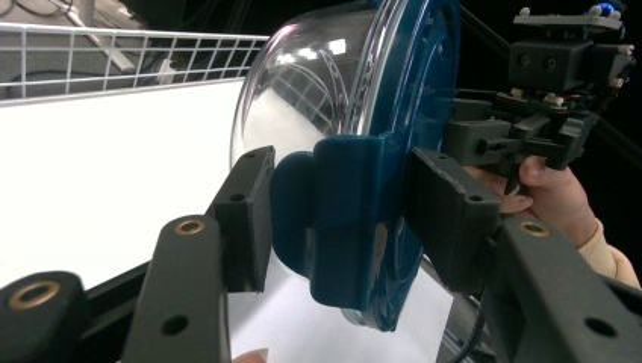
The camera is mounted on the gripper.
Depth estimate for pixel (335, 294), please. Roughly is fine. Don't use digits. -> Eleven centimetres.
Guess how far the container near (356, 97) is from the lens. Roughly is fine. Don't use digits. -> Ten centimetres.
Could you tell me how far apart pixel (130, 120) and the container near (356, 97) really are? Roughly is fine. Don't use digits. -> Fifty-two centimetres.
How much distance separates the camera from pixel (365, 330)? Roughly is fine. Don't use digits. -> Forty-nine centimetres.
